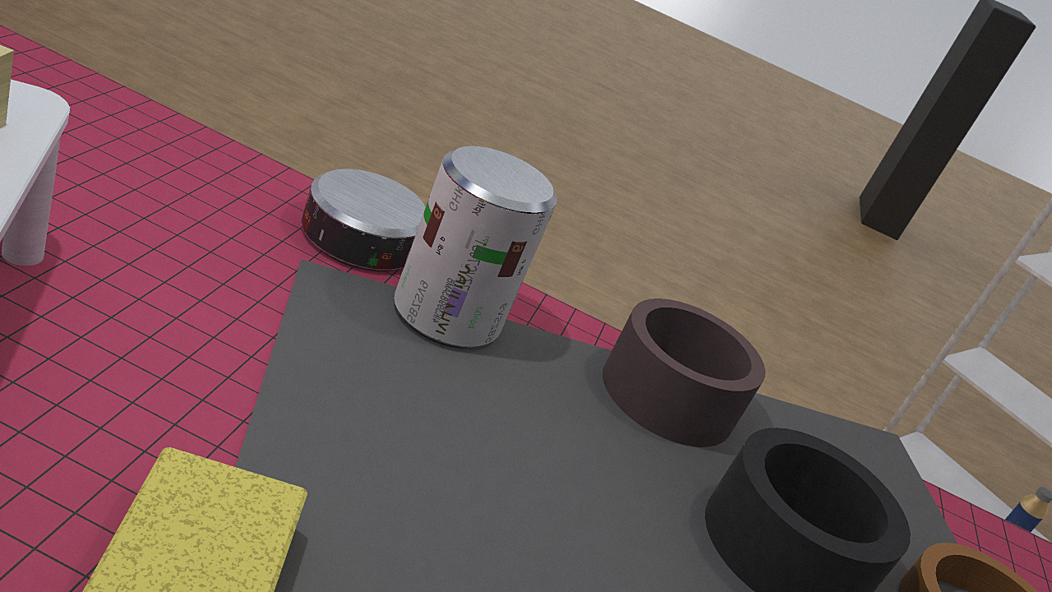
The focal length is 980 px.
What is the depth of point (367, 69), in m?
2.747
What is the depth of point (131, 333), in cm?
52.4
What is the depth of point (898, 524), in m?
0.550
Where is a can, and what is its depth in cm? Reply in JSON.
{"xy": [362, 219], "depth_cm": 64.4}
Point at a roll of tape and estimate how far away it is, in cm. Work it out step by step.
Location: (675, 387)
Opposite edges: (619, 336), (744, 410)
Apparent size = √((744 − 619)² + (410 − 336)²) = 145 px
True size ≈ 9.2 cm
Depth = focal length × true size ÷ apparent size = 980 × 9.2 ÷ 145 = 62.2 cm
